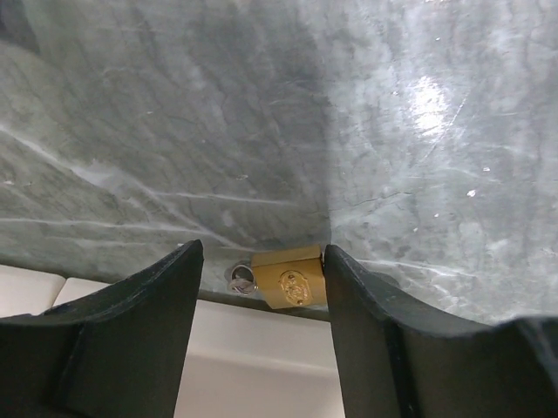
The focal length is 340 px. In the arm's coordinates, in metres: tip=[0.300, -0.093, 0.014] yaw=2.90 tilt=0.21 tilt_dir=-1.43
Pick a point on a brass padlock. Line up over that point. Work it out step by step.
Brass padlock: at (289, 279)
Where the gripper would land: (264, 249)
Offset right in the image ≈ 0.011 m
Offset up in the image ≈ -0.013 m
Image right, in the arm's axes = (cos(yaw), sin(yaw)) = (cos(2.90), sin(2.90)) = (-0.971, 0.239)
Image up, in the arm's axes = (-sin(yaw), cos(yaw)) = (-0.239, -0.971)
Move = offset right × image right + offset up × image up = 0.011 × (-0.971, 0.239) + (-0.013) × (-0.239, -0.971) = (-0.008, 0.015) m
Goal = tip + move = (0.300, -0.093) + (-0.008, 0.015) = (0.292, -0.078) m
Length of the move = √((-0.008)² + 0.015²) = 0.017 m
Lined up before moving (within 0.02 m)? 0.017 < 0.02, so yes
